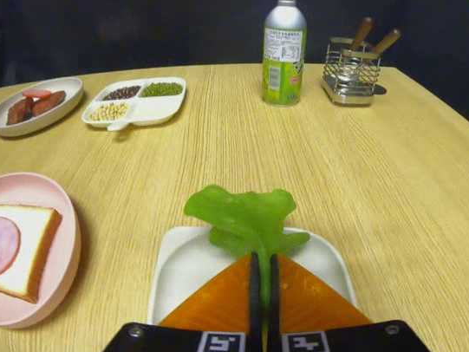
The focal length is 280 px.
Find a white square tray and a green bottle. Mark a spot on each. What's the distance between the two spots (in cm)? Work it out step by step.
White square tray: pixel (189, 260), depth ≈ 20.3 cm
Green bottle: pixel (283, 51), depth ≈ 40.9 cm
Gap across the image ≈ 27.9 cm
Depth gap = 40.9 - 20.3 = 20.6 cm
Straight-line distance = √(gap across the image² + depth gap²) = √(27.9² + 20.6²) = 34.7 cm
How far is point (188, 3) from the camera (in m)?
0.61
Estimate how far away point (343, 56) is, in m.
0.43
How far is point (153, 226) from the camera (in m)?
0.24
